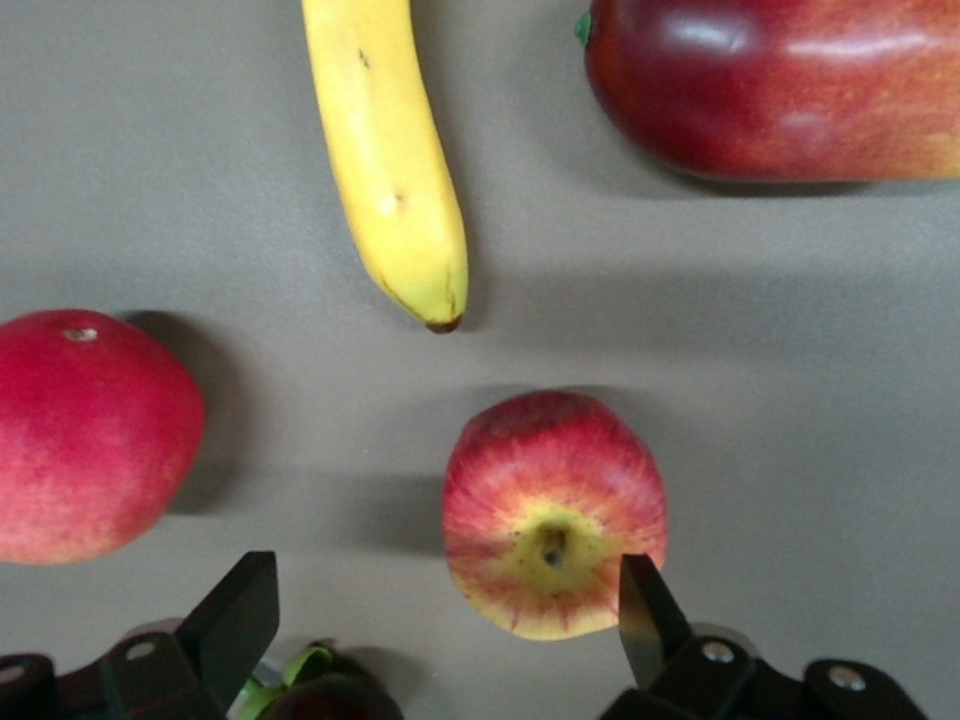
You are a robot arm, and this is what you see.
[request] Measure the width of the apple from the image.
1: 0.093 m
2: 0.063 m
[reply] 2: 0.063 m
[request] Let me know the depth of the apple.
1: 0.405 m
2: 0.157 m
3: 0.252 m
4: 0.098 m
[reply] 2: 0.157 m
